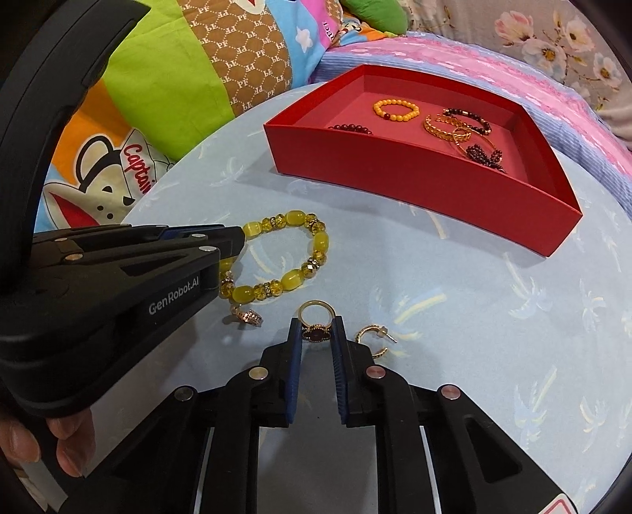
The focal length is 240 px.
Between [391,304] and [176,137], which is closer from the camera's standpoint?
[391,304]

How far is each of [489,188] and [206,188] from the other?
8.98 inches

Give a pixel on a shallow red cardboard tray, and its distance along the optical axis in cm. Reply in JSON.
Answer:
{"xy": [419, 174], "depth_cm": 13.8}

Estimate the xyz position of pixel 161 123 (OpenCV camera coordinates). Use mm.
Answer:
(-195, -178, 222)

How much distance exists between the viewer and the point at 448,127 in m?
0.224

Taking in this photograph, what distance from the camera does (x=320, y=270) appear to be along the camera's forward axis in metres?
0.145

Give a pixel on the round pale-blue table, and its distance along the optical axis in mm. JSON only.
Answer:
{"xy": [474, 316], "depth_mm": 116}

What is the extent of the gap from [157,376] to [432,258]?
0.617ft

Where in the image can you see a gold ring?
[316,322]

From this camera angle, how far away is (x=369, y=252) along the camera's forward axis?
0.484 ft

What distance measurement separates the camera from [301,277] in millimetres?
141

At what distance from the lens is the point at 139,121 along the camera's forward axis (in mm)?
202

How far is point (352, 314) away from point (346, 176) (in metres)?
0.099

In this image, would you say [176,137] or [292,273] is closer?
[292,273]

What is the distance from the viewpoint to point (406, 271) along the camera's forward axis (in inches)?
5.39

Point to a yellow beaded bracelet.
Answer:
(294, 273)

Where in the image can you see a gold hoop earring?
(373, 340)

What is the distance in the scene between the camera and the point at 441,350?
11.0 centimetres

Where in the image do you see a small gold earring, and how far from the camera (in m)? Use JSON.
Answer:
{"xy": [250, 316], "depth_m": 0.130}

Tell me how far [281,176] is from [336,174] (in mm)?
53

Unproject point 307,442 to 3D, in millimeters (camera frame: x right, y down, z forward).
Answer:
(-5, 85, 96)

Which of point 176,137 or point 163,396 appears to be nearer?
point 163,396

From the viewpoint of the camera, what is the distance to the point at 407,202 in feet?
0.532
